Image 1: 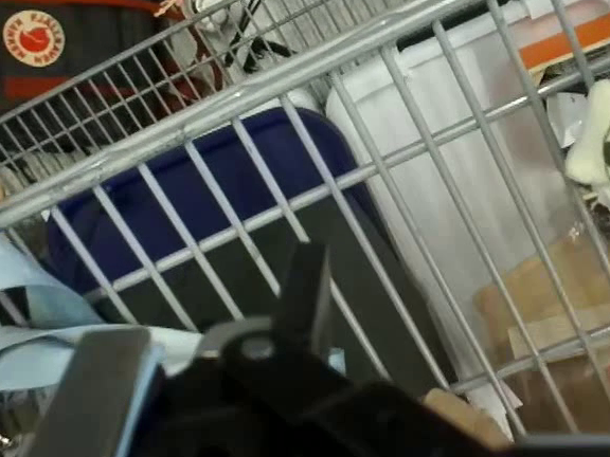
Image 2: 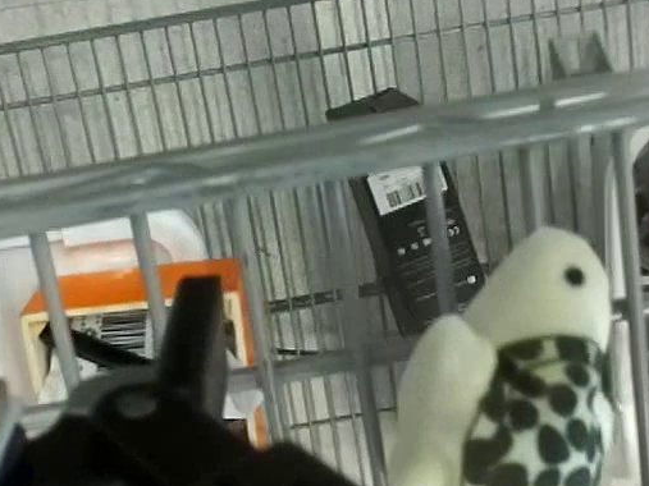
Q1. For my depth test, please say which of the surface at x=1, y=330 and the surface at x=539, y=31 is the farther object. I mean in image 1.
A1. the surface at x=539, y=31

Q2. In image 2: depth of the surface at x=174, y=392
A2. roughly 12.5 cm

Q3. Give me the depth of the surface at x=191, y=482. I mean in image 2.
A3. roughly 11.0 cm

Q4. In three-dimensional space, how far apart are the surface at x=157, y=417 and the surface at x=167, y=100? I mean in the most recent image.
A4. roughly 80.5 cm

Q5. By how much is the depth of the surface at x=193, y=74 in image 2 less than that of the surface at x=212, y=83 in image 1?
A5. 15.4 cm

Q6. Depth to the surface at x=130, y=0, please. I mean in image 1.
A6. roughly 94.0 cm

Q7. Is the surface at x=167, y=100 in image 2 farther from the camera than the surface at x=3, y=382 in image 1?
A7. yes

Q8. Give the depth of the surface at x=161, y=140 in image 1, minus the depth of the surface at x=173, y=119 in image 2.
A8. -59.4 cm

